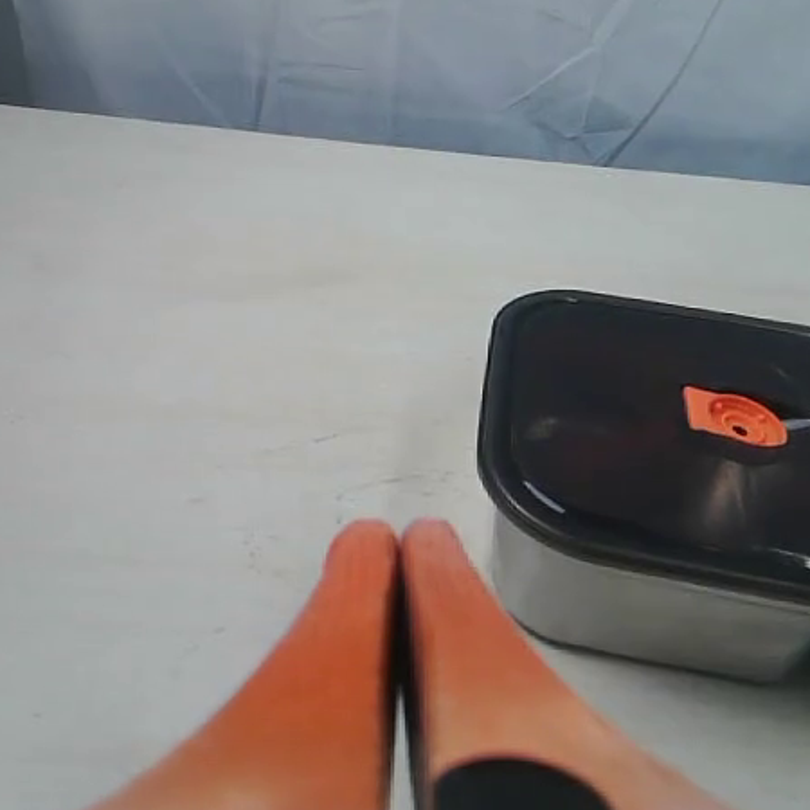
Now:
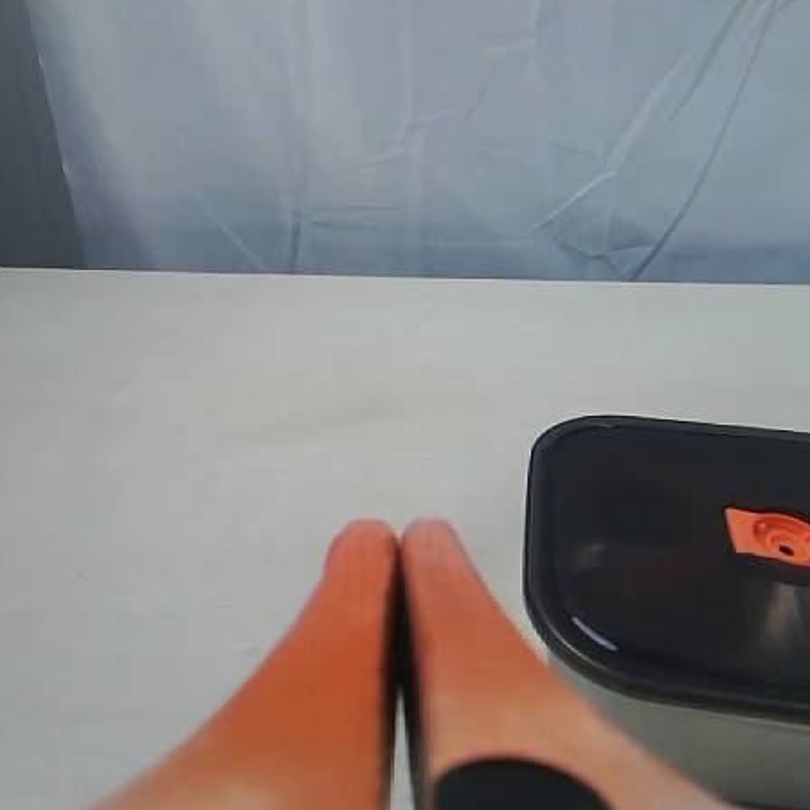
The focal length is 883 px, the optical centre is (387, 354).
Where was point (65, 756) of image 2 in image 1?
[2, 591]
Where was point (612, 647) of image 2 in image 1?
[561, 509]
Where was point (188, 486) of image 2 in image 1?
[137, 338]
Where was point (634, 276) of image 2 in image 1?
[608, 161]
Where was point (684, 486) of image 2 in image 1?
[644, 364]
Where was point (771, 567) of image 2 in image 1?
[723, 445]
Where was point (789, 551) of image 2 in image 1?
[742, 431]
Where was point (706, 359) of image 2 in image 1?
[672, 248]
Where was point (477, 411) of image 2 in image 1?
[439, 284]
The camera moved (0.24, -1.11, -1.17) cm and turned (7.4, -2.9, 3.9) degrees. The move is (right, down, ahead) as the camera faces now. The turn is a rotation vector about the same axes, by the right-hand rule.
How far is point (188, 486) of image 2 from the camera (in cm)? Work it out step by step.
Match in image 1: (137, 338)
Lens distortion: small
Corrected for the turn = (137, 338) rotated by (-7.4, 2.9, -3.9) degrees = (186, 467)
Disparity in y = 467 - 486 = -19 px
Pixels from centre = 467 - 354 = 113 px
Depth = (focal length × move down - pixels from centre × move ahead) / disparity = (883 × (-1.11) - 113 × (-1.17)) / (-19) = (-980.13 - (-132.21)) / (-19) = -847.92 / (-19) = 44.6 cm
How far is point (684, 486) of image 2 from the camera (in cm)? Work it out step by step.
Match in image 1: (644, 364)
Lens distortion: small
Corrected for the turn = (644, 364) rotated by (-7.4, 2.9, -3.9) degrees = (700, 460)
Disparity in y = 460 - 486 = -26 px
Pixels from centre = 460 - 354 = 106 px
Depth = (focal length × move down - pixels from centre × move ahead) / disparity = (883 × (-1.11) - 106 × (-1.17)) / (-26) = (-980.13 - (-124.02)) / (-26) = -856.11 / (-26) = 32.9 cm
